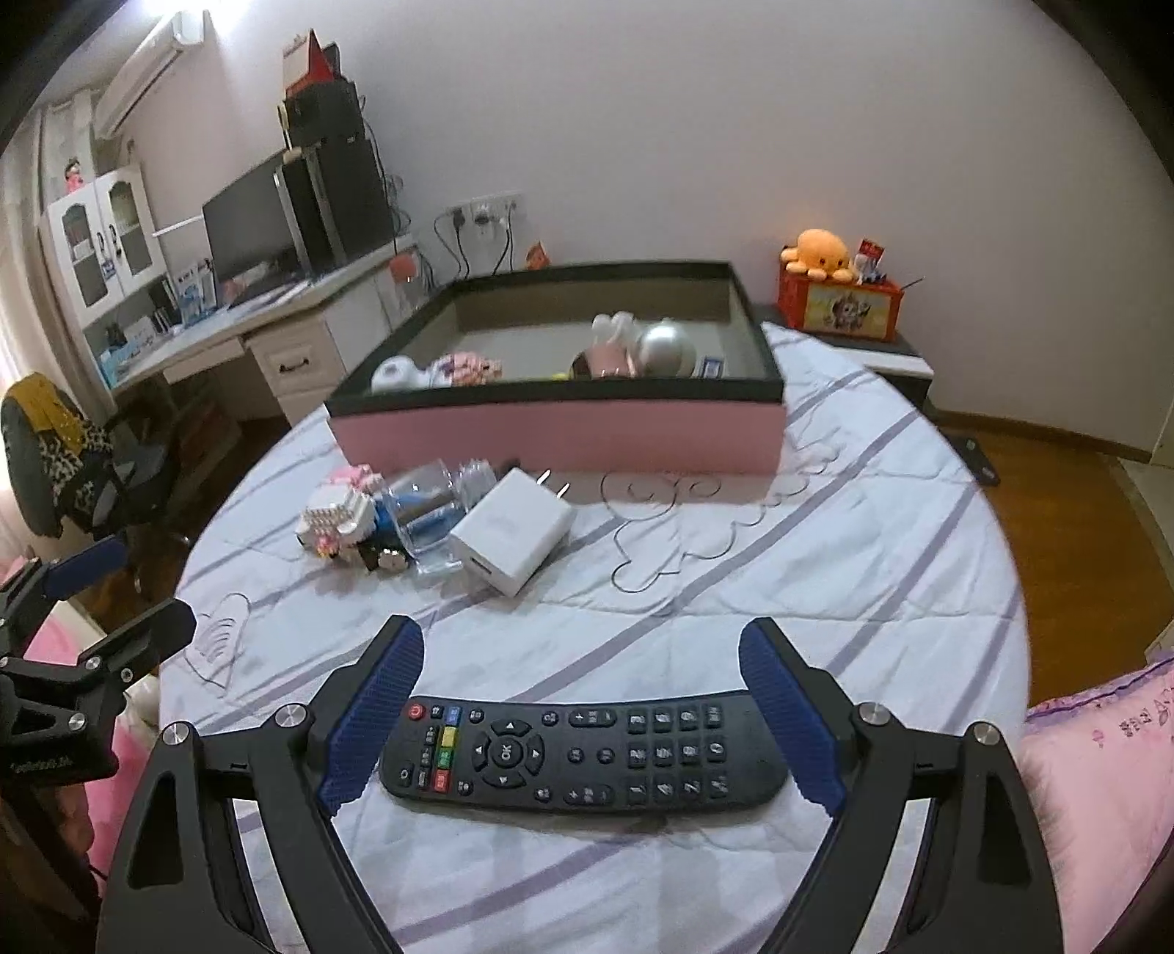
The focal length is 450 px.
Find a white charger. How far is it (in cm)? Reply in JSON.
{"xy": [514, 533], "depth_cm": 20.6}
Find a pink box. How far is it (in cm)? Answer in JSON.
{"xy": [558, 434], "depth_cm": 24.6}
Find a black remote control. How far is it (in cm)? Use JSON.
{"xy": [584, 756], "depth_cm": 13.6}
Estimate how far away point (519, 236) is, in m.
1.177
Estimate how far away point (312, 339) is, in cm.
90.6
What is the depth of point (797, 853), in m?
0.103
